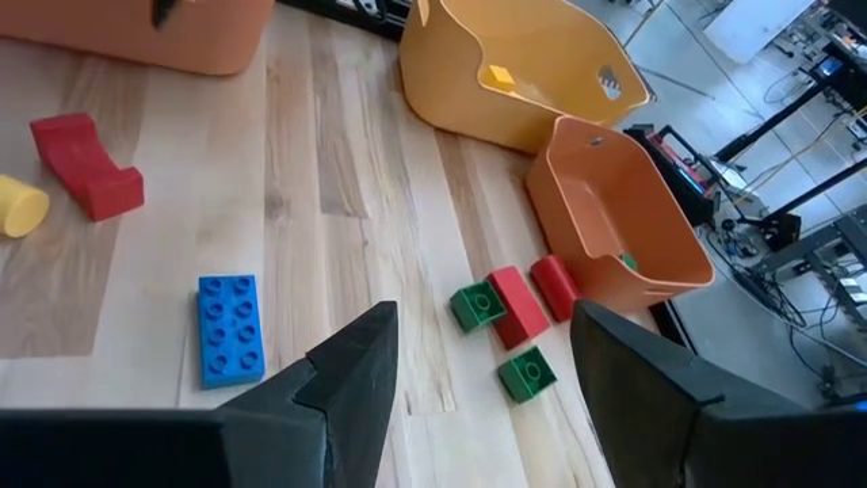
Estimate the distance between the camera and the blue block.
A: 11.6 cm
B: 55.6 cm
C: 25.4 cm
D: 5.3 cm
Answer: C: 25.4 cm
Which way should you move, and how far in each direction, so you point directly at the green brick at pixel (529, 377)?
A: 5.5 cm to the right / 15.5 cm up
B: 5.5 cm to the left / 15.5 cm down
C: 5.5 cm to the left / 15.5 cm up
D: 5.5 cm to the right / 15.5 cm down
Answer: D: 5.5 cm to the right / 15.5 cm down
Looking at the image, does the yellow cylinder sit to the right of the end effector?
A: Yes
B: No
Answer: B: No
In the wrist view, how should the gripper be shifted to sit in line with the blue block?
A: 13.3 cm to the left / 8.0 cm down
B: 13.3 cm to the left / 8.0 cm up
C: 13.3 cm to the right / 8.0 cm up
D: 13.3 cm to the right / 8.0 cm down
Answer: A: 13.3 cm to the left / 8.0 cm down
Distance the end effector must still advance to come level with the yellow cylinder?
A: 25.0 cm
B: 6.7 cm
C: 3.4 cm
D: 12.9 cm
Answer: D: 12.9 cm
